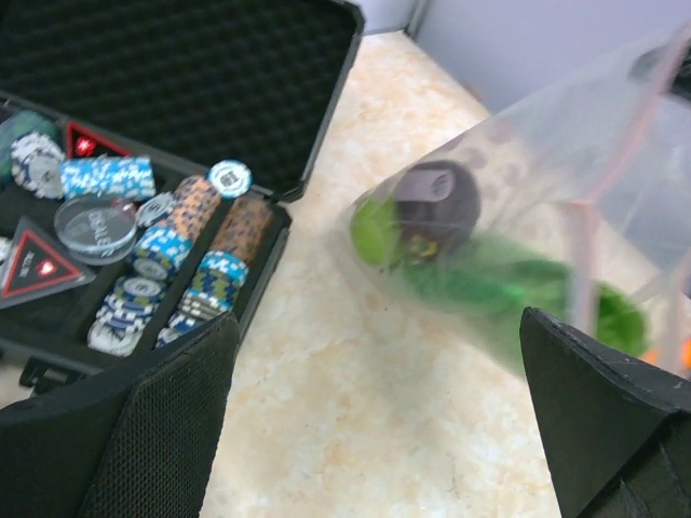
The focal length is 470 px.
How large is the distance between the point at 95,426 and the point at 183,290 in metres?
0.323

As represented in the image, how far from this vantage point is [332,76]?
481 millimetres

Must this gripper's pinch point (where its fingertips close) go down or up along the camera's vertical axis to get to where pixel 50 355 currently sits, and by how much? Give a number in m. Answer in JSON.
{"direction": "down", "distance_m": 0.047}

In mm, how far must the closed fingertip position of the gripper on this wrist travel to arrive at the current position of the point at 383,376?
314

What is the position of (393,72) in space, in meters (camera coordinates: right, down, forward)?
(0.081, -0.311, 0.773)

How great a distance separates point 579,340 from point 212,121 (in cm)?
45.0

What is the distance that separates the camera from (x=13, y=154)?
1.324 ft

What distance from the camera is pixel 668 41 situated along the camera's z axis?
8.66 inches

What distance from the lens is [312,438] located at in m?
0.398

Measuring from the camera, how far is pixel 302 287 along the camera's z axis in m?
0.484

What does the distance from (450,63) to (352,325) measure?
634 millimetres

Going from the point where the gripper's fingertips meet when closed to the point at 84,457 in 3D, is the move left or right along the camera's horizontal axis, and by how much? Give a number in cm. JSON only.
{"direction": "left", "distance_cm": 5.2}

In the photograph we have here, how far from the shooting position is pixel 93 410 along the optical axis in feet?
0.255

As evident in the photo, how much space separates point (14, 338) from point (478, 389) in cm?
39.2

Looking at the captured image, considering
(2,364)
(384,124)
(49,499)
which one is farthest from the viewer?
(384,124)

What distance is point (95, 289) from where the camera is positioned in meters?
0.372

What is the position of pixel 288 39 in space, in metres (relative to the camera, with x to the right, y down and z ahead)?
(-0.057, -0.225, 0.482)

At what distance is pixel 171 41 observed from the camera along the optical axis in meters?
0.480

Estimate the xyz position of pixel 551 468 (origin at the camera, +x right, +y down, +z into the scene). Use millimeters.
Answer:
(54, 55, 118)

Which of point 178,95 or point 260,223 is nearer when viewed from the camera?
point 260,223

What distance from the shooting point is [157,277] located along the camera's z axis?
15.76 inches

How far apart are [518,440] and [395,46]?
68.0 cm

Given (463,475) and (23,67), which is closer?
(463,475)

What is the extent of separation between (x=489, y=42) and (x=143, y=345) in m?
0.746

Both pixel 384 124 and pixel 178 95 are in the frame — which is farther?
pixel 384 124

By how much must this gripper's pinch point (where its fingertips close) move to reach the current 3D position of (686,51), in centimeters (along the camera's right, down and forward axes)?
(15.5, -12.1, 6.5)

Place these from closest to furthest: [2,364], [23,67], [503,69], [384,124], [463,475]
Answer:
[2,364] → [463,475] → [23,67] → [384,124] → [503,69]
